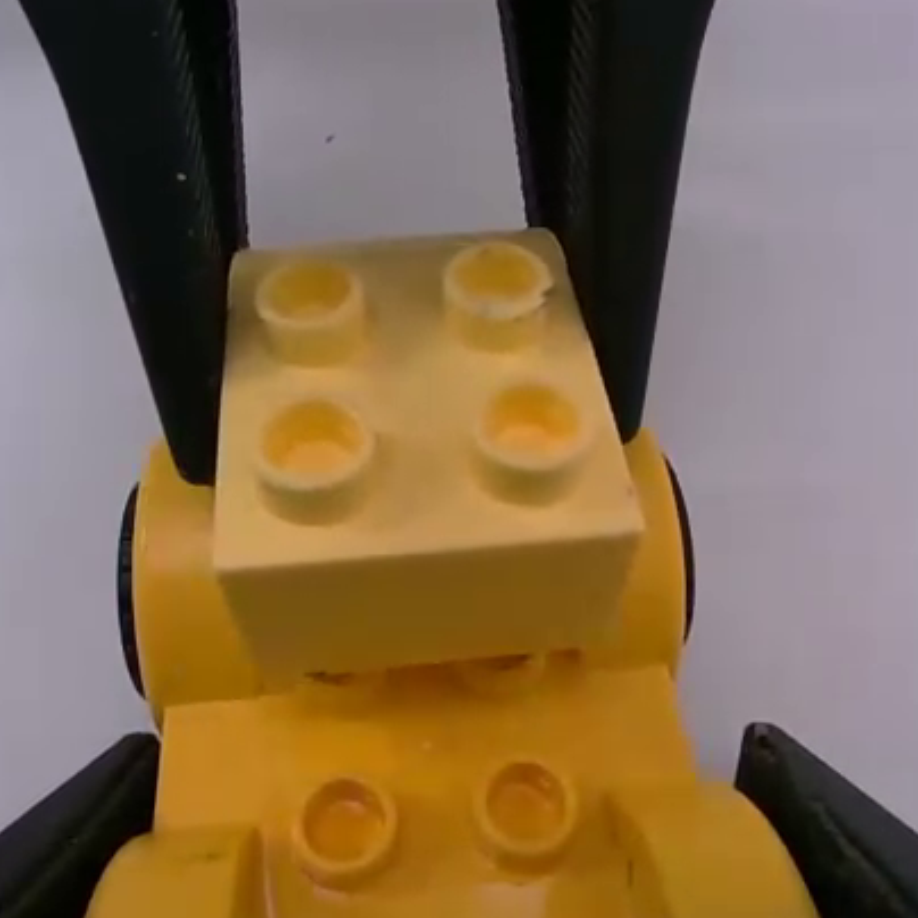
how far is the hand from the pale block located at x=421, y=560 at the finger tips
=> about 3.7 centimeters
